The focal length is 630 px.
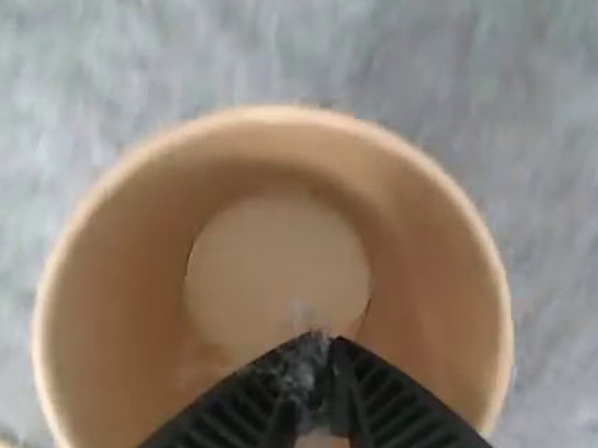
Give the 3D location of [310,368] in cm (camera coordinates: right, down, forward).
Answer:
(0.2, 2.8, 12.1)

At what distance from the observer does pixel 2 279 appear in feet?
0.70

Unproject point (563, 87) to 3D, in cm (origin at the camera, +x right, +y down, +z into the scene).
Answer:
(7.1, -3.7, 16.9)

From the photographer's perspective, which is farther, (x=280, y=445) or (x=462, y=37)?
(x=462, y=37)

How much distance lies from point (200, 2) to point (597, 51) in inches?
4.13

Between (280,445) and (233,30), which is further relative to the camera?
(233,30)

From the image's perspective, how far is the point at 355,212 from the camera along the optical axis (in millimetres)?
174

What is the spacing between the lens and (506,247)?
0.19 metres

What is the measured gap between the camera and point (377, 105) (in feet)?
0.58

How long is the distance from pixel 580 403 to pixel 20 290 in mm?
190

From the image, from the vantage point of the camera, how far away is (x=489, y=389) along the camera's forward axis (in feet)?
0.40

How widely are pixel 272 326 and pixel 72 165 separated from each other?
76 mm

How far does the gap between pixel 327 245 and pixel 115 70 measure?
76mm

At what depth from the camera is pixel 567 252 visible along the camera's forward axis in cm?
18.7

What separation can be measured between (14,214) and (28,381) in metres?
0.06

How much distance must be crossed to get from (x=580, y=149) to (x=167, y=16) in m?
0.12

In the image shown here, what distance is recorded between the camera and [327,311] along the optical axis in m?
0.20

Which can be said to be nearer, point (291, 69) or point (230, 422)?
point (230, 422)

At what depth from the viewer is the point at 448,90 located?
6.80 inches

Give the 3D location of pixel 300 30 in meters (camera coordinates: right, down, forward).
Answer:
(0.001, -0.051, 0.171)

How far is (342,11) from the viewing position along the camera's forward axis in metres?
0.17
